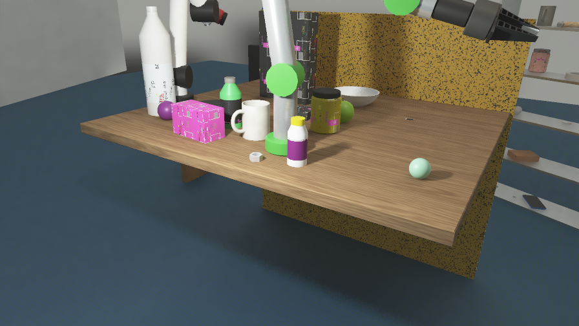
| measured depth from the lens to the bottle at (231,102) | 1069 mm |
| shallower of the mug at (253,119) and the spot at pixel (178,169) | the mug at (253,119) |
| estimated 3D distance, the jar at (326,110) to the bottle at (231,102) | 258 mm |
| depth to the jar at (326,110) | 1036 mm |
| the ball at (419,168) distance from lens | 787 mm |
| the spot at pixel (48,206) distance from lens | 2068 mm |
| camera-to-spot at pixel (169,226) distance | 1902 mm |
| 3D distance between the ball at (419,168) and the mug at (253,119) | 423 mm |
